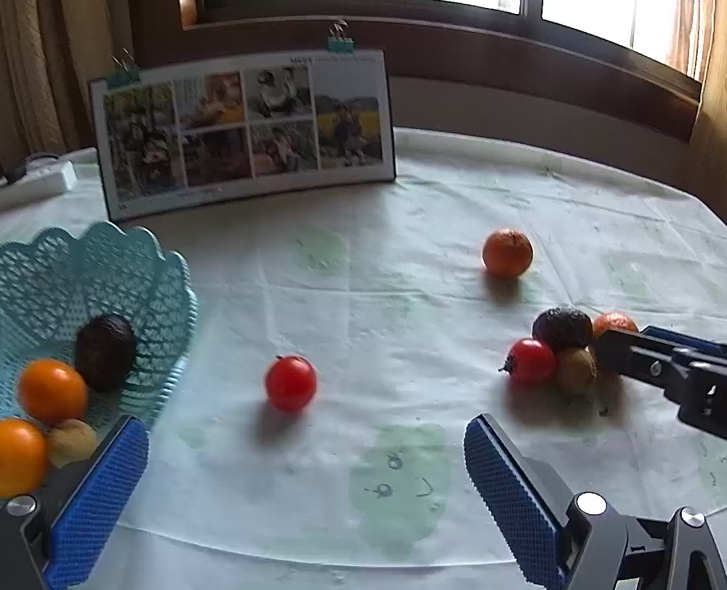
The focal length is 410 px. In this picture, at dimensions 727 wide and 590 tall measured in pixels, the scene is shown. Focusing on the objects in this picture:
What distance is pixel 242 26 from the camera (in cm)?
62.8

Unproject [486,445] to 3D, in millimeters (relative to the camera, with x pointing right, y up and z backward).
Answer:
(33, -39, -100)

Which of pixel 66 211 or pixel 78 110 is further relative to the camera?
pixel 78 110

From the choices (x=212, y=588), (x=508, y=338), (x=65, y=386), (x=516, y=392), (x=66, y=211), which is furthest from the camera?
(x=66, y=211)

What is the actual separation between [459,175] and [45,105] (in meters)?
0.711

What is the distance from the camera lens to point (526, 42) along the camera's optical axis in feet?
2.103

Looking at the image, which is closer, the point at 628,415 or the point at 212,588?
the point at 212,588

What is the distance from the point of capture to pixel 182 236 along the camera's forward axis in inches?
12.51

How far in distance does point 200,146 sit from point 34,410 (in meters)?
0.277

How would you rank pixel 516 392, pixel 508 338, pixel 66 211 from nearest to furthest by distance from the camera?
pixel 516 392 < pixel 508 338 < pixel 66 211

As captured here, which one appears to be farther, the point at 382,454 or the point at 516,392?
the point at 516,392

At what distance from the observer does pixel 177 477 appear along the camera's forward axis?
0.159 metres

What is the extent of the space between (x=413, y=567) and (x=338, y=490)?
0.048 m

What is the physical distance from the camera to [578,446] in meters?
0.187

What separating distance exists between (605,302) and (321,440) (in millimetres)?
245

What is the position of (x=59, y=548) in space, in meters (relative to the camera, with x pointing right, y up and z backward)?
(-0.054, -0.048, -0.049)

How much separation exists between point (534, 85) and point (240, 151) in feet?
2.104

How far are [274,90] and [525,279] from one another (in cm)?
27.7

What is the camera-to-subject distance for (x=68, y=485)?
63mm

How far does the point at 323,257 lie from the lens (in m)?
0.302

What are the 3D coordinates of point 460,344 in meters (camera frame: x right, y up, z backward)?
(0.059, -0.029, -0.241)

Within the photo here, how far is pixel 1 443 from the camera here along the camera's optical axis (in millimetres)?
117

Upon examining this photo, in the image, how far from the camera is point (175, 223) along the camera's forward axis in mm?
334
